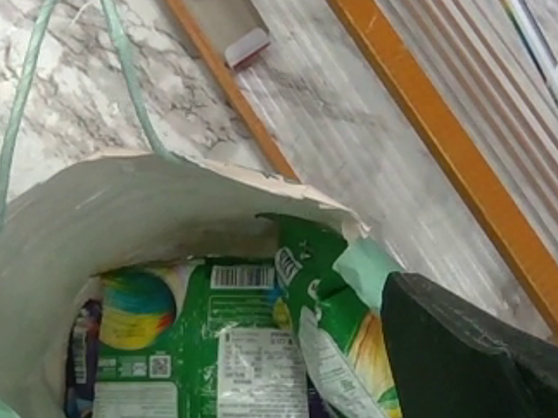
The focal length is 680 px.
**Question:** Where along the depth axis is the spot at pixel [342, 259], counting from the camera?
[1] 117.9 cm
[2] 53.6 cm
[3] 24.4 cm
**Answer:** 3

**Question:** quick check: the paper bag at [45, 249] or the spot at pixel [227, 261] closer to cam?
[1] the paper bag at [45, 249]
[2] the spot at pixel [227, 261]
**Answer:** 1

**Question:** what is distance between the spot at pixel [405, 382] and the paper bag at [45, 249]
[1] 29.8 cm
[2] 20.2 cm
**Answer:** 2

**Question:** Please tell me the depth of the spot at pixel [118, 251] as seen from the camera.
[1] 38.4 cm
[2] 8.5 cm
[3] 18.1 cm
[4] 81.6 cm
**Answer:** 1

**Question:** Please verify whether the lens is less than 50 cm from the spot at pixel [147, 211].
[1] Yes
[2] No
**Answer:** 1

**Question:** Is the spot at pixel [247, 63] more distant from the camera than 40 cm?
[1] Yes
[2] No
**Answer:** 1

